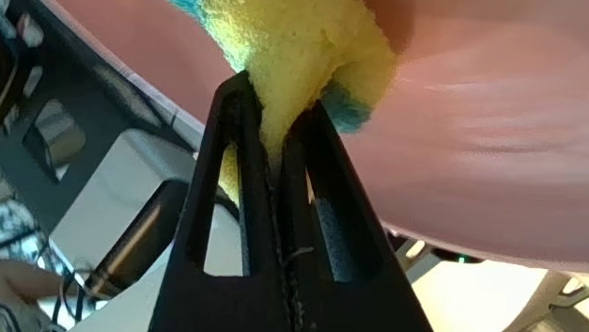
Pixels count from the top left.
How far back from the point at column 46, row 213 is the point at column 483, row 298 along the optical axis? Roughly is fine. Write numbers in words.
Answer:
Sixty-one centimetres.
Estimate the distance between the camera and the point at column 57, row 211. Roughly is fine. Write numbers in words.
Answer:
Fifty centimetres.
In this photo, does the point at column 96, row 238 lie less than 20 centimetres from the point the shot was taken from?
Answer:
No.
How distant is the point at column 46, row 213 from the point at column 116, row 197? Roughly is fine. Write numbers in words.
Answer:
Eight centimetres.
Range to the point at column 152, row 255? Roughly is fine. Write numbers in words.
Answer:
Forty-eight centimetres.
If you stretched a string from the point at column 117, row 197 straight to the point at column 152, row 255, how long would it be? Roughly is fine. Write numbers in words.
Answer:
Five centimetres.
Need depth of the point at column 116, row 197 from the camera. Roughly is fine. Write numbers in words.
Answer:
Forty-six centimetres.
